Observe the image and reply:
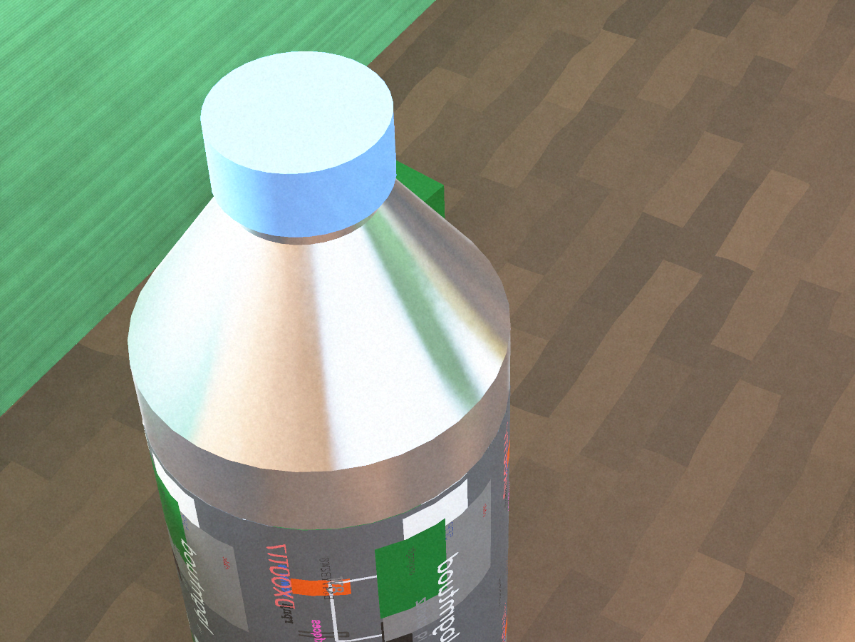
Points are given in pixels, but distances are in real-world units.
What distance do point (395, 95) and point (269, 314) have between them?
255 mm

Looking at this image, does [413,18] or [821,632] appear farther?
[413,18]

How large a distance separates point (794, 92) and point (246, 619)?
275mm

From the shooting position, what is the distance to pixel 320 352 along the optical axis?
0.874ft

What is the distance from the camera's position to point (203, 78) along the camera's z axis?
1.463 feet

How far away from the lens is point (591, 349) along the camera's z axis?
43.6 centimetres

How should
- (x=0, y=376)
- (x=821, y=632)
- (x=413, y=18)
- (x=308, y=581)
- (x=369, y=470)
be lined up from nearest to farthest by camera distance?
(x=369, y=470) < (x=308, y=581) < (x=821, y=632) < (x=0, y=376) < (x=413, y=18)

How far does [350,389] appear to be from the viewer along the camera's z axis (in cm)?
26.8

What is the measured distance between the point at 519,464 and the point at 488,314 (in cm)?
12.9

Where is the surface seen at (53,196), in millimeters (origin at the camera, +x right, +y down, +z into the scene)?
(-92, -31, 409)

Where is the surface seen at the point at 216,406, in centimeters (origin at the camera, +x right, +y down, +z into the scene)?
(-3.4, 1.4, 27.2)

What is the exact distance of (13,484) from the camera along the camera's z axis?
41.0cm

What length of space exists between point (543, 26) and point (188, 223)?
14.0cm

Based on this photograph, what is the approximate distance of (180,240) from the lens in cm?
29.0

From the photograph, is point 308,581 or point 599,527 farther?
point 599,527

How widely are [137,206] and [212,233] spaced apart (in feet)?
0.578

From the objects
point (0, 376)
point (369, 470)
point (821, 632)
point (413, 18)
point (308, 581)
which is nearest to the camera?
point (369, 470)

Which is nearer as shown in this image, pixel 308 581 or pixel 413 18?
pixel 308 581

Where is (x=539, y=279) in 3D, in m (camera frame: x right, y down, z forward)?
(0.031, -0.011, 0.454)

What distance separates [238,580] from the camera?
29.9 centimetres

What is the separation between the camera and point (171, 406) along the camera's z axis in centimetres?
27.8

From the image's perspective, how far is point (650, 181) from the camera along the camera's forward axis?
48.0 centimetres

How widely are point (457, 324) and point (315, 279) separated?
1.09 inches
